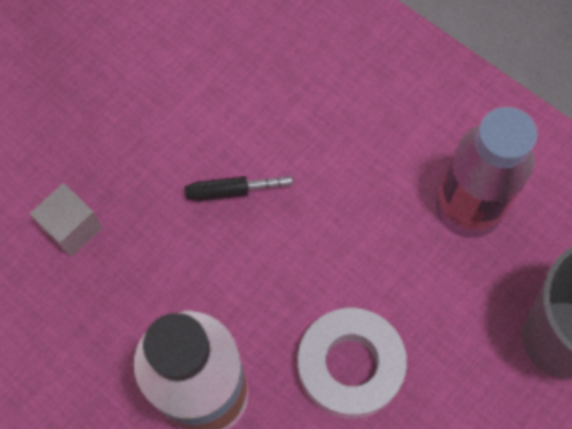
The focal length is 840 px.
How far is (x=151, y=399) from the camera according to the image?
0.41 meters

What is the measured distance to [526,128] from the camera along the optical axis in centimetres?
45.3

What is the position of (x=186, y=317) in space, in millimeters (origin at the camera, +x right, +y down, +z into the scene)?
(-46, 48, 385)

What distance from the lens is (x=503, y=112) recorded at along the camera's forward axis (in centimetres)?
45.6

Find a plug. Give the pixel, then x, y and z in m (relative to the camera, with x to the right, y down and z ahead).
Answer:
(231, 188), at (-0.035, -0.017, 0.541)

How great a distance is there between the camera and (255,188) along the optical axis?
0.55 m

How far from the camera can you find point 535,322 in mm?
465

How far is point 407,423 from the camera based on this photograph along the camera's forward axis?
0.50 metres

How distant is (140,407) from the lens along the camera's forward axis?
50.2 cm

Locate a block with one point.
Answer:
(66,220)

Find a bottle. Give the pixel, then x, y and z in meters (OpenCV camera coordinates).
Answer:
(193, 373), at (-0.043, 0.073, 0.381)

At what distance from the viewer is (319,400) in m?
0.48
